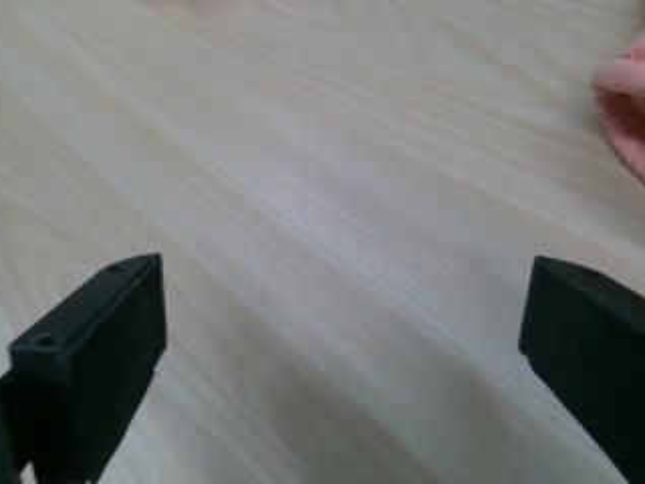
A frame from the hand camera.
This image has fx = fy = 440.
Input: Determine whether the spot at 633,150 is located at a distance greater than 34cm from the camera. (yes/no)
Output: No.
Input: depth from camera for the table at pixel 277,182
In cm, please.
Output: 16.1cm or so.
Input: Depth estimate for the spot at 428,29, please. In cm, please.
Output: Maybe 19.6cm.
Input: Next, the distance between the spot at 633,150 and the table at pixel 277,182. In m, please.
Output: That's roughly 0.119m.
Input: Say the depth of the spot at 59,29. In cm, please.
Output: It's 22.7cm away.
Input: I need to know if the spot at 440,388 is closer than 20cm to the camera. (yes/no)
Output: Yes.
